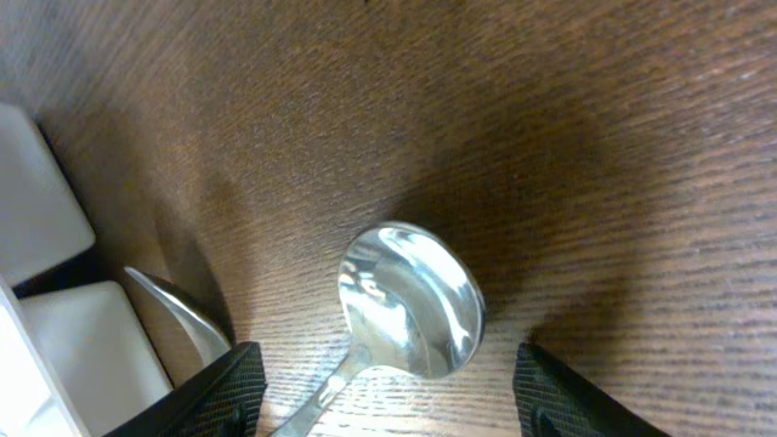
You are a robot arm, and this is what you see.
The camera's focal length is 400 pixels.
**Question:** need to line up on the metal spoon near [410, 298], how much each way
In millimeters, please.
**Answer:** Right 6 millimetres and up 15 millimetres.

**Question:** Determine the axial distance between the fingertips and the metal spoon near [410, 298]. In millimeters, please.
**Answer:** 6 millimetres.

